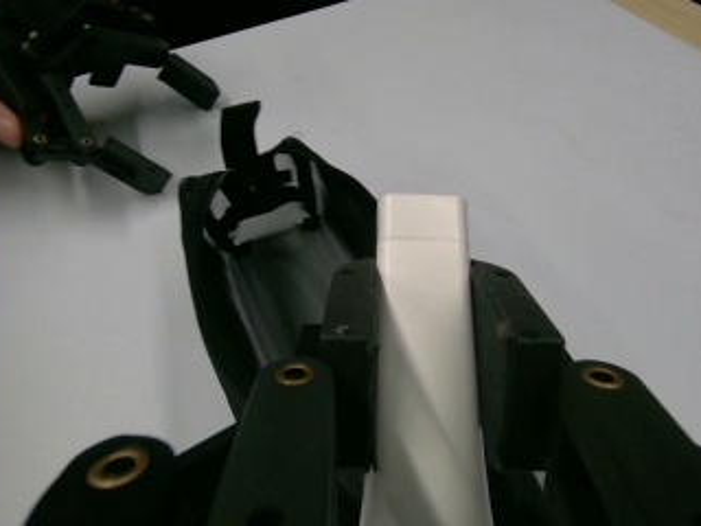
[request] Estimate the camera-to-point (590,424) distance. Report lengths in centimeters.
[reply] That's 5.8 cm.
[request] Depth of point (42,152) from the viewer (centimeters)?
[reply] That's 26.7 cm.
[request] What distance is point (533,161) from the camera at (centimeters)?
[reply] Approximately 29.5 cm.
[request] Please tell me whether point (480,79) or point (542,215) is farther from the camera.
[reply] Point (480,79) is more distant.
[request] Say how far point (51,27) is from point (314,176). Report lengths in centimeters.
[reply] My estimate is 18.2 cm.
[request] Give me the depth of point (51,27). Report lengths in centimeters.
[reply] 28.1 cm or so.
